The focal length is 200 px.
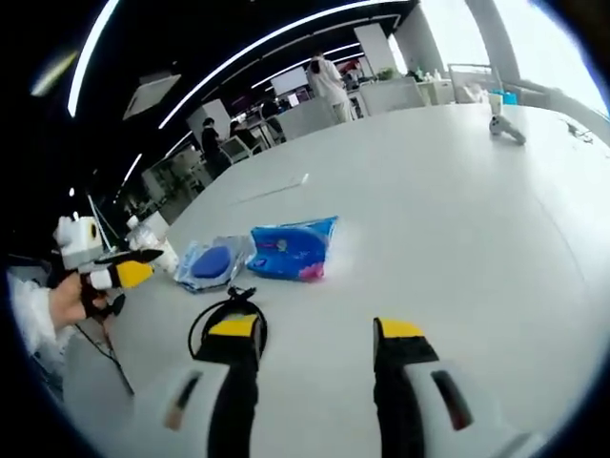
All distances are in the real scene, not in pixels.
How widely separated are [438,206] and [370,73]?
18.514 feet

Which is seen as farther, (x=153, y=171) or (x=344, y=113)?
(x=153, y=171)

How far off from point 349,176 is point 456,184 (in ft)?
0.719

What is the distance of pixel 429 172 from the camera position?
0.308 meters

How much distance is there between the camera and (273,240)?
292 mm

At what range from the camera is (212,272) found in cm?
31.8

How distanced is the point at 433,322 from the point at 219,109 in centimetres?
671.4

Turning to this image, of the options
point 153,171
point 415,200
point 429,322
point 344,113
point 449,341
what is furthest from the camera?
point 153,171

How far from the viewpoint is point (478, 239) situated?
0.174m

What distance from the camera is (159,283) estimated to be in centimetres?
40.4

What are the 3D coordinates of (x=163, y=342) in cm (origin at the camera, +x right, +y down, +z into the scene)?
(-26.8, 19.7, 24.0)

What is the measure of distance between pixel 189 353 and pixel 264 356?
0.138 meters

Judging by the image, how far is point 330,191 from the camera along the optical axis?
1.277ft

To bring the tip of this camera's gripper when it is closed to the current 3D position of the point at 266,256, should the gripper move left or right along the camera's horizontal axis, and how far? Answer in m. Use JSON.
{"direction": "left", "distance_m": 0.081}

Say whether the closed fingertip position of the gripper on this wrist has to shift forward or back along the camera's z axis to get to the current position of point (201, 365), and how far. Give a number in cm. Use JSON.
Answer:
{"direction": "back", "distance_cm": 7.0}

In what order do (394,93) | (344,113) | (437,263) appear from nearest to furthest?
(437,263), (394,93), (344,113)

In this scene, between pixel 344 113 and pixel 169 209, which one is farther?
pixel 169 209

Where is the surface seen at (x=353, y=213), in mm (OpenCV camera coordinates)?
(62, -29, 307)

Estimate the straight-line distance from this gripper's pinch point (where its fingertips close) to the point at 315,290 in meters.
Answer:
0.097

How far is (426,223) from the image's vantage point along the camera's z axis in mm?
229

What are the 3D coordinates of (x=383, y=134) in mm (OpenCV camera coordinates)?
(219, -306, 546)

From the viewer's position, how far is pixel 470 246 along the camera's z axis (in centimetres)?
17.4

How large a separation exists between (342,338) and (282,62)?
590.5cm

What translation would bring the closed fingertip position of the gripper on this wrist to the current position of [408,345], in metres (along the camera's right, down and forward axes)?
(0.031, -0.004, -0.056)

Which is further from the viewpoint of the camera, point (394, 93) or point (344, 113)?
point (344, 113)

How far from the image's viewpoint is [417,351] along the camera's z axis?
0.216 ft

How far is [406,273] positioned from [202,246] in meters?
0.412
